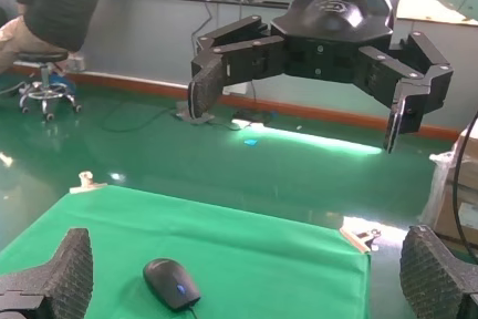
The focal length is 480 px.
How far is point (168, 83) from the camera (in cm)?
365.4
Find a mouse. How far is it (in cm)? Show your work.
Pixel: (169, 281)
Opposite edges: (152, 260), (190, 306)
Apparent size = sqrt((190 - 152)^2 + (306 - 260)^2) = 60 px
True size ≈ 9.4 cm
Depth = focal length * true size / apparent size = 480 * 9.4 / 60 = 75.2 cm
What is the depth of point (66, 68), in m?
3.871
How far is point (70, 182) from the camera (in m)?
2.602
